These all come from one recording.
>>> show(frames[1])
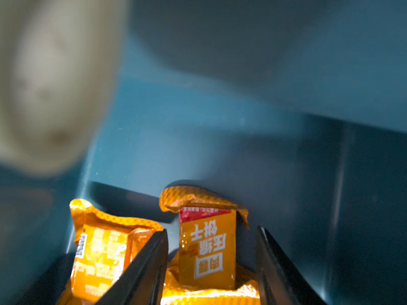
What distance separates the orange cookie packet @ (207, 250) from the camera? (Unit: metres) About 0.098 m.
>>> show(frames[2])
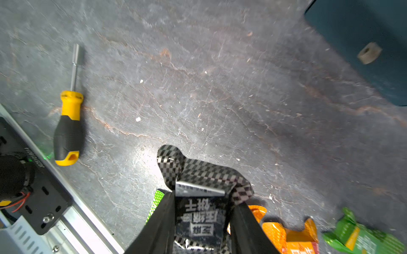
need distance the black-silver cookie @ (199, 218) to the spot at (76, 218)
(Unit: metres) Around 0.274 m.
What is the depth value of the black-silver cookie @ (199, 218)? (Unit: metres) I'd say 0.085 m.
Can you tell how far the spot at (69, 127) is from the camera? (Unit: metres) Depth: 0.217 m.
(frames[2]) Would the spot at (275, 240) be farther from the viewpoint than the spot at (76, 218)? no
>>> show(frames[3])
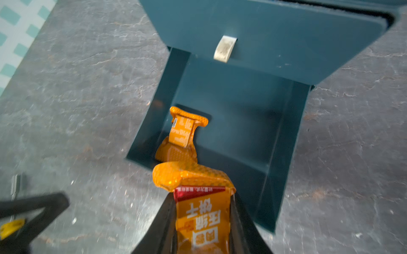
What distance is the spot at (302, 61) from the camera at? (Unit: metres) The depth is 0.130 m.
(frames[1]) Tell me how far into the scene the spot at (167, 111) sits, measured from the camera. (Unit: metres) The camera is 0.130 m from the spot at (167, 111).
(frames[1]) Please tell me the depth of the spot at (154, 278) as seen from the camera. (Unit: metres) The depth is 0.082 m.
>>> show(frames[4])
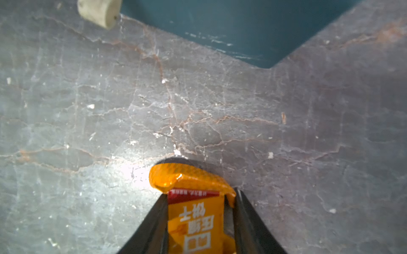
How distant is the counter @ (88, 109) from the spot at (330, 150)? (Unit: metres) Estimated: 0.173 m.
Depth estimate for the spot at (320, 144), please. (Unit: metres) Close to 0.095 m.
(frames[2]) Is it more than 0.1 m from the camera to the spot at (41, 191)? yes
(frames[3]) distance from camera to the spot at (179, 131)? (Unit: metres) I'd say 0.225 m.
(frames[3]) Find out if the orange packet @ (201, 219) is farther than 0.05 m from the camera yes
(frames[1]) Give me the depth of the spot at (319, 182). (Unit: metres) It's 0.110 m away.
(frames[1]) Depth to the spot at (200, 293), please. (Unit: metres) The depth is 0.097 m.
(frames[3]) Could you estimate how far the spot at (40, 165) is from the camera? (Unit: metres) I'd estimate 0.278 m.
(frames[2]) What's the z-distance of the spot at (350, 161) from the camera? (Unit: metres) 0.215 m from the camera.
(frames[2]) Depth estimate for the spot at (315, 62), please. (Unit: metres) 0.223 m, roughly.
